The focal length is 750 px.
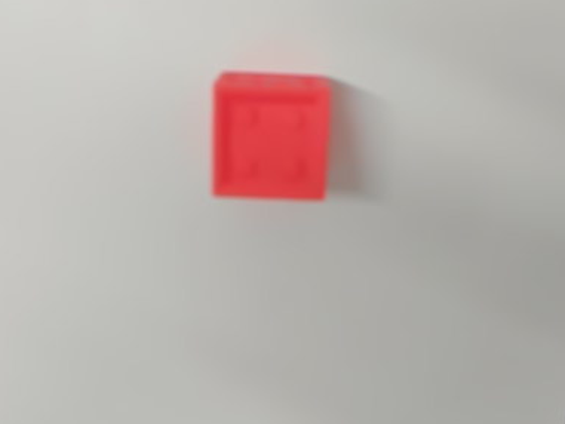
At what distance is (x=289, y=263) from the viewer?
41.8 cm

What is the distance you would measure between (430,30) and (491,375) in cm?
20.0

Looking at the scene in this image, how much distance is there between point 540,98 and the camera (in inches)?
15.51

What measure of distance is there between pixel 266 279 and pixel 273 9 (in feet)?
0.479

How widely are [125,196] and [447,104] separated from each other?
0.179 metres

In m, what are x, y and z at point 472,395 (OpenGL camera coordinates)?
(0.111, -0.107, -0.440)

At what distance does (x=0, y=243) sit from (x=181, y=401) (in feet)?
0.448

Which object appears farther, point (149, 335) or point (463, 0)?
point (149, 335)

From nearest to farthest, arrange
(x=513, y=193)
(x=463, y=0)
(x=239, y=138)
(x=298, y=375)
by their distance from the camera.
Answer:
(x=239, y=138) < (x=463, y=0) < (x=513, y=193) < (x=298, y=375)

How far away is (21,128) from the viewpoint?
1.308 ft

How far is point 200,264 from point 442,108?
0.156 meters

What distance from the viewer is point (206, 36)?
386mm

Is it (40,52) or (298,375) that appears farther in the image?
(298,375)

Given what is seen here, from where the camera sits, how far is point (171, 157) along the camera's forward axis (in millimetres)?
403

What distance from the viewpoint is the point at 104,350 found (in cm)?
43.3

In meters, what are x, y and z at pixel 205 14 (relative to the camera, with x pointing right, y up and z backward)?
(-0.039, 0.101, -0.383)

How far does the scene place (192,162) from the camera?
404 mm

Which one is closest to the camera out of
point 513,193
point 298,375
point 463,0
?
point 463,0

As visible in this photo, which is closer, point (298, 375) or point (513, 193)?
point (513, 193)

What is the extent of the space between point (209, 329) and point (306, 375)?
6.3 cm

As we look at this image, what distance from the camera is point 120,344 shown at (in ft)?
1.417

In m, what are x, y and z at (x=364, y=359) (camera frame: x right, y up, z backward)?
(0.047, -0.086, -0.434)

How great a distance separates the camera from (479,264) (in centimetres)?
41.8
